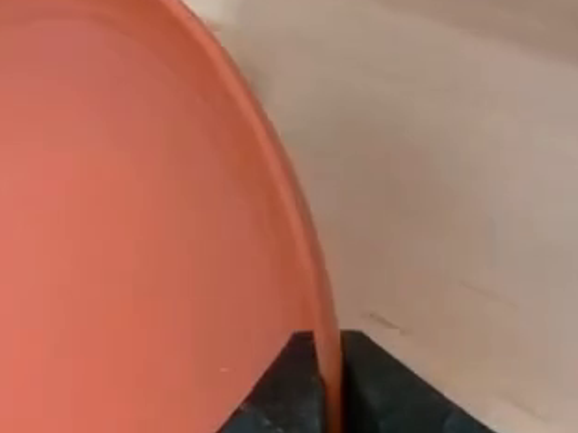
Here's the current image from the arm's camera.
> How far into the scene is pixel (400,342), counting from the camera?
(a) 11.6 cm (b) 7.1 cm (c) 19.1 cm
c
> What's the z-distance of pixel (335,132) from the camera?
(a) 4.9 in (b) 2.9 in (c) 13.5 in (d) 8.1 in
d
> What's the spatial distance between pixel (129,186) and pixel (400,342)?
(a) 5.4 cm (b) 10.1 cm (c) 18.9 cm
b
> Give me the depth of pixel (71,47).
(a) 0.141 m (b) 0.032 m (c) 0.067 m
a
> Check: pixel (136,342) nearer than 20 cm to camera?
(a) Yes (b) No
a
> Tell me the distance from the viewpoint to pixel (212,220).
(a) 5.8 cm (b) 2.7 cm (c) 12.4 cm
c
